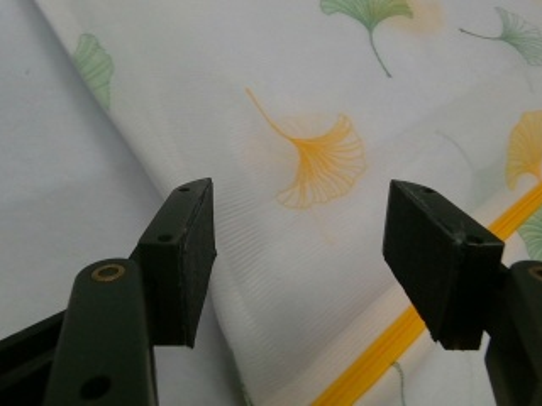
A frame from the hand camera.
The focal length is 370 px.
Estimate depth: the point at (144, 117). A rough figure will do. I'd say 6 inches.
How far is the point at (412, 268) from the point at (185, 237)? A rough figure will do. Somewhere around 2 inches.
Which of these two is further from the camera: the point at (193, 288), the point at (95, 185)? I think the point at (95, 185).
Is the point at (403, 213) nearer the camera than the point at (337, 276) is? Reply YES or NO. YES
